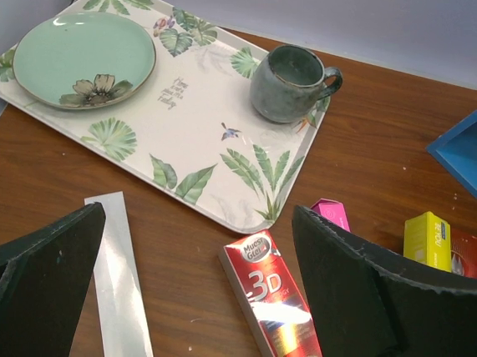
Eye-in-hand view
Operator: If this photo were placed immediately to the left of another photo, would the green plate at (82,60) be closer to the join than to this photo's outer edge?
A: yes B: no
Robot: B
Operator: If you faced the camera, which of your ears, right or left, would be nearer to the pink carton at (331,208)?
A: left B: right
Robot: A
